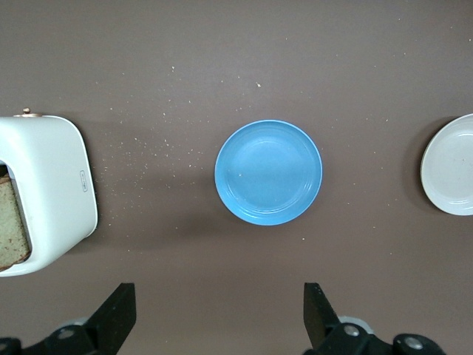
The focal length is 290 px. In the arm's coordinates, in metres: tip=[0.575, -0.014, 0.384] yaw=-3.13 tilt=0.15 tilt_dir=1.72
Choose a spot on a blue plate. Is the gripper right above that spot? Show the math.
Blue plate: at (268, 166)
Going straight down, the gripper lands at: (228, 166)
Gap right in the picture ≈ 0.075 m
Gap up in the picture ≈ -0.003 m
Picture right, in the arm's axes = (cos(yaw), sin(yaw)) = (cos(-3.13), sin(-3.13)) = (-1.000, -0.012)
Picture up, in the arm's axes = (-sin(yaw), cos(yaw)) = (0.012, -1.000)
Move = gap right × picture right + gap up × picture up = 0.075 × (-1.000, -0.012) + (-0.003) × (0.012, -1.000) = (-0.075, 0.002) m
New position = tip + move = (0.575, -0.014) + (-0.075, 0.002) = (0.500, -0.012) m
Distance to move = √((-0.075)² + 0.002²) = 0.075 m
Lined up (within 0.02 m)? 0.075 ≥ 0.02, so no
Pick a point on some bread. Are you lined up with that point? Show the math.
Bread: at (15, 251)
Going straight down, the gripper lands at: (228, 166)
Gap right in the picture ≈ -0.282 m
Gap up in the picture ≈ -0.073 m
Picture right, in the arm's axes = (cos(yaw), sin(yaw)) = (cos(-3.13), sin(-3.13)) = (-1.000, -0.012)
Picture up, in the arm's axes = (-sin(yaw), cos(yaw)) = (0.012, -1.000)
Move = gap right × picture right + gap up × picture up = -0.282 × (-1.000, -0.012) + (-0.073) × (0.012, -1.000) = (0.281, 0.076) m
New position = tip + move = (0.575, -0.014) + (0.281, 0.076) = (0.856, 0.062) m
Distance to move = √(0.281² + 0.076²) = 0.291 m
Lined up (within 0.02 m)? 0.291 ≥ 0.02, so no
